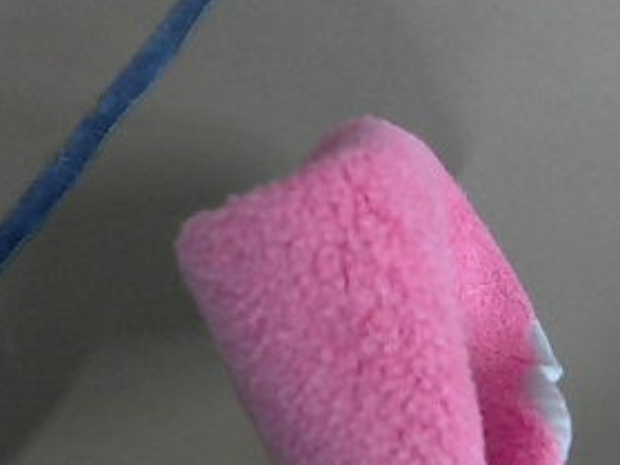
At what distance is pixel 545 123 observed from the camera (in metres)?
0.339

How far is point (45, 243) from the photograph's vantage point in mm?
318

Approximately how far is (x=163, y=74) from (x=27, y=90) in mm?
39

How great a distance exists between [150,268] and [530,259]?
0.130 meters

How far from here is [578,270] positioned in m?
0.362

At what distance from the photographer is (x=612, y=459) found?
394 millimetres

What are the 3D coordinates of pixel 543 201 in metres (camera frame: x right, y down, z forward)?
(0.079, -0.011, 0.349)

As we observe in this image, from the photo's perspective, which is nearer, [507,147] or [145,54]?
[145,54]

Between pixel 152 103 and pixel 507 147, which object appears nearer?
pixel 152 103

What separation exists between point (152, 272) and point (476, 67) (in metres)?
0.122

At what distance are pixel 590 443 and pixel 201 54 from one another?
208mm

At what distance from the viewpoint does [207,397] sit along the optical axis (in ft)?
1.141

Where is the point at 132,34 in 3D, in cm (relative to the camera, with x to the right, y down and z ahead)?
(-5.2, -5.8, 30.2)

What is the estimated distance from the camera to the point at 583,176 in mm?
349

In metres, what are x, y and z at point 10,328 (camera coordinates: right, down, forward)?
(-0.093, 0.030, 0.325)

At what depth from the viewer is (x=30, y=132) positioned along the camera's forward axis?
0.306 m

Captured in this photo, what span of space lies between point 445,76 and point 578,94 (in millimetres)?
47

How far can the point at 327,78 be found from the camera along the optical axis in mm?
319

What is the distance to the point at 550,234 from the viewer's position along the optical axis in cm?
35.4

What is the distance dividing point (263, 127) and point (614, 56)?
11.8 cm
